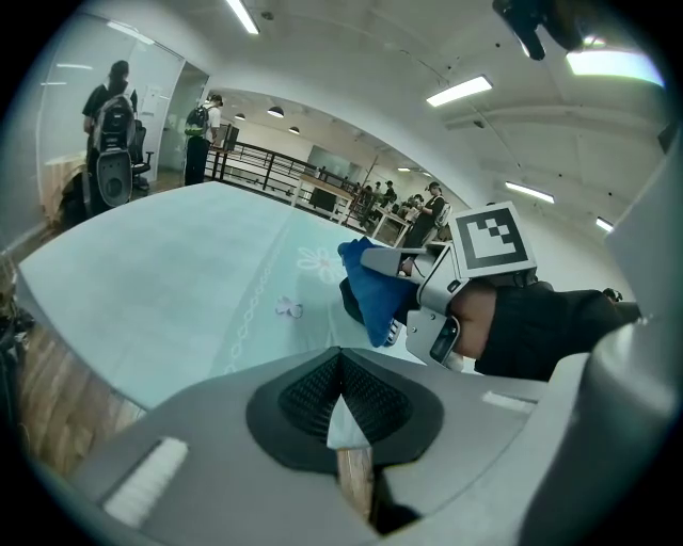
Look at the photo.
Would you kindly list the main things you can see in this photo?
I can see gripper jaws, a pale table surface with flower-like designs, a blue cloth, a black-and-white marker, several people, a railing and ceiling lights.
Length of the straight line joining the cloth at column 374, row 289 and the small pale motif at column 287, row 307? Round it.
It comes to 14 centimeters.
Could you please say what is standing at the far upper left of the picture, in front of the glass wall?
It is a person in dark clothing wearing a backpack.
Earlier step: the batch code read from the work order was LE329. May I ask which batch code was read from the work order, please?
LE329
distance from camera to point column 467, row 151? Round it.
Close to 302 centimeters.
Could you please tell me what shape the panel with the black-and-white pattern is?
The patterned panel is square.
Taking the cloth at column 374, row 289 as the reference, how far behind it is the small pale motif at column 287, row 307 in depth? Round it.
4 centimeters behind.
